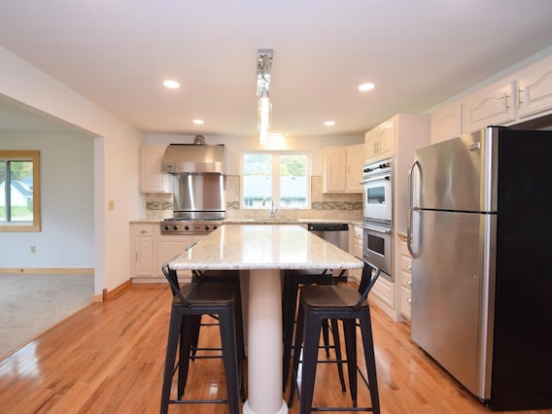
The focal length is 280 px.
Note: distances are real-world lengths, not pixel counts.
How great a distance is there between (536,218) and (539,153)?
0.36 metres

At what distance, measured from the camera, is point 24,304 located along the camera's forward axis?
3082 mm

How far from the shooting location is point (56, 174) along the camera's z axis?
4353 millimetres

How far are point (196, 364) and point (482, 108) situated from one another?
2.81m

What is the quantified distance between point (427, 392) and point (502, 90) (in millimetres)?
2029

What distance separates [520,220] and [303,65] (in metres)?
1.72

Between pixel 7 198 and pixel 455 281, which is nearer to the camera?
pixel 455 281

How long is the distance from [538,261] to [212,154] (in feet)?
12.0

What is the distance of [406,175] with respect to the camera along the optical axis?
9.28 ft

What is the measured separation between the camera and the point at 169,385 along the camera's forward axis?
1274 millimetres

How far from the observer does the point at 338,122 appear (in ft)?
12.6

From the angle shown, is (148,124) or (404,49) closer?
(404,49)

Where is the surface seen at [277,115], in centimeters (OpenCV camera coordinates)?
(1, -111, 345)

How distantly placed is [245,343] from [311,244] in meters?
0.99

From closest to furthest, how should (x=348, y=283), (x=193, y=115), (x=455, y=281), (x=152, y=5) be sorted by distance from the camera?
(x=152, y=5)
(x=455, y=281)
(x=193, y=115)
(x=348, y=283)

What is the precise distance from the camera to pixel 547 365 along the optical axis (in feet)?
5.40

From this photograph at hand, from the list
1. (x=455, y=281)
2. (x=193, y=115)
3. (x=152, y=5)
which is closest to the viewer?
(x=152, y=5)

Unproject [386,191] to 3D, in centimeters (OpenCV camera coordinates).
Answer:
(114, -16, 299)

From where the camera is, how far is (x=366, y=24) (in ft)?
5.55

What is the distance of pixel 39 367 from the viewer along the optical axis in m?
1.93

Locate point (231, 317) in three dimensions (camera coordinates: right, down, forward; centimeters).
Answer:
(-21, 52, 133)

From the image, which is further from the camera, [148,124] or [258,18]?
[148,124]

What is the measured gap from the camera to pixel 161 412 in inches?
50.8
